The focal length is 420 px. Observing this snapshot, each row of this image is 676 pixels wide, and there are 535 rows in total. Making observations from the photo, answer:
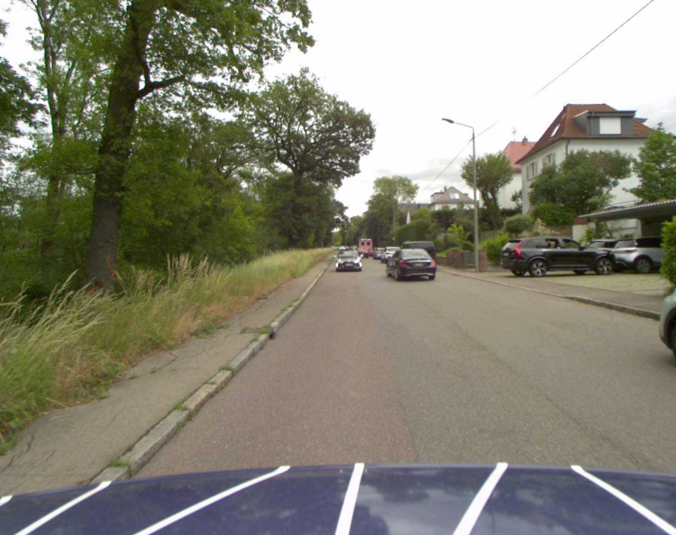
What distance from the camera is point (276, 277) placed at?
17.2m

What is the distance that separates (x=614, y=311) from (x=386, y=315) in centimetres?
509

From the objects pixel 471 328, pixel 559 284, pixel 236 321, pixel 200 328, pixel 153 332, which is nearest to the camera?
pixel 153 332

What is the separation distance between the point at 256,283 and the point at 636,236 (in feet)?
70.8

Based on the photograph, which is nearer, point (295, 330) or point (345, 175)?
point (295, 330)

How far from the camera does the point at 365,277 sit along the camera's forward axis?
23804mm

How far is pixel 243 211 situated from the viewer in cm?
2661

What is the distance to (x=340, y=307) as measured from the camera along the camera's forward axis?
12339mm

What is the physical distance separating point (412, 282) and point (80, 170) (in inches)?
522

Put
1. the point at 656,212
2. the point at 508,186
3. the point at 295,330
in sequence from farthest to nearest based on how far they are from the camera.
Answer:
the point at 508,186 → the point at 656,212 → the point at 295,330

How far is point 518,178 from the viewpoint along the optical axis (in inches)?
1772

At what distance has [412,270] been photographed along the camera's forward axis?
18.1m

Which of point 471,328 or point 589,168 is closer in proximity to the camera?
point 471,328

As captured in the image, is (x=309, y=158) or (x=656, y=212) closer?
(x=656, y=212)

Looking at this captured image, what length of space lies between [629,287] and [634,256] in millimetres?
5540

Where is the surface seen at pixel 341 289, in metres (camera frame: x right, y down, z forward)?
(0.20, 0.88, 17.15)

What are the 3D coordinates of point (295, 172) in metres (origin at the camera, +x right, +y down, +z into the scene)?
(-4.55, -10.45, 46.48)

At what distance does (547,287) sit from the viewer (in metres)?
14.7

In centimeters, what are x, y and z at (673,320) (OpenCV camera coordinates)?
(392, 61, 473)

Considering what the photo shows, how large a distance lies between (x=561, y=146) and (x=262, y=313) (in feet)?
103

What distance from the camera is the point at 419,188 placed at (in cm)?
7641

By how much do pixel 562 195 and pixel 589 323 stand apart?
2137 cm

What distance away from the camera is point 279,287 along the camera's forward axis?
55.3 feet
